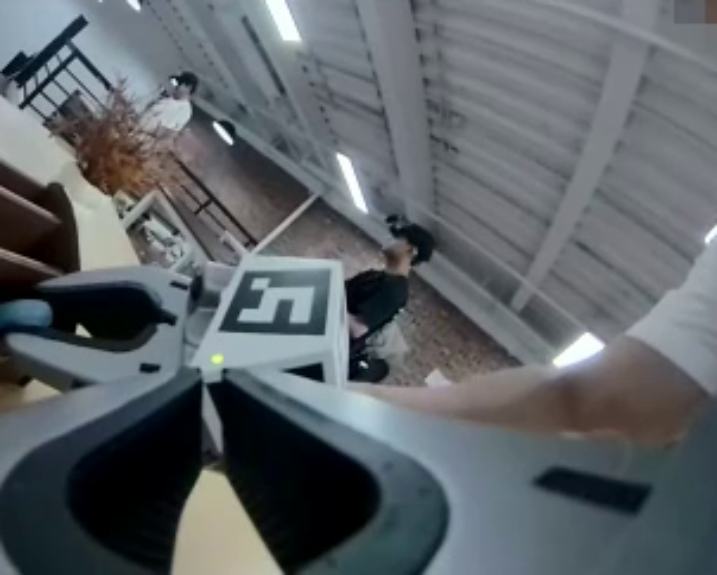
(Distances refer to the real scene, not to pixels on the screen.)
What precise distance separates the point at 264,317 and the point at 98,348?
3.62 inches

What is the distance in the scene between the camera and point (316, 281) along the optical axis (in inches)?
7.80

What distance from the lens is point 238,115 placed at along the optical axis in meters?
3.730

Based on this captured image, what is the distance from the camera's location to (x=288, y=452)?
8.5 centimetres

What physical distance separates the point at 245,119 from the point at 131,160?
3.883m

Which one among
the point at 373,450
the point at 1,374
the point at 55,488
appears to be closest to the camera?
the point at 55,488

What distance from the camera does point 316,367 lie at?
0.521 feet

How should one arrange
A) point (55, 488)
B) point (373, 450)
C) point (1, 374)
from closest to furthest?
point (55, 488), point (373, 450), point (1, 374)

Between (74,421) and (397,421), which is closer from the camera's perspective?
(74,421)

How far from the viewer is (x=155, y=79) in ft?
10.269

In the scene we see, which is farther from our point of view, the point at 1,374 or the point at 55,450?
the point at 1,374

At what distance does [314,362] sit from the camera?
0.519ft

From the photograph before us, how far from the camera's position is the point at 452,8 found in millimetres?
1873

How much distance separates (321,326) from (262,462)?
3.28 inches

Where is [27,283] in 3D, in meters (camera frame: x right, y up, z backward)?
(-0.202, -0.010, -0.164)

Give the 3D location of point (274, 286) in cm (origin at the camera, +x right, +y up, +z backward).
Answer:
(-4.5, 0.0, -19.4)

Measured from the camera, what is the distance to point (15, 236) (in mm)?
182

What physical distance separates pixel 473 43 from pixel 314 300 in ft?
8.219

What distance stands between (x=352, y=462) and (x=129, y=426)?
0.047 meters

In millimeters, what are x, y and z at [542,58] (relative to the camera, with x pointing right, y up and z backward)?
(1164, 1213, -1860)

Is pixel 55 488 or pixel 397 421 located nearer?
pixel 55 488

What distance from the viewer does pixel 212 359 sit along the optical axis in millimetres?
152

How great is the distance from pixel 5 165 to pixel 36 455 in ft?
0.863
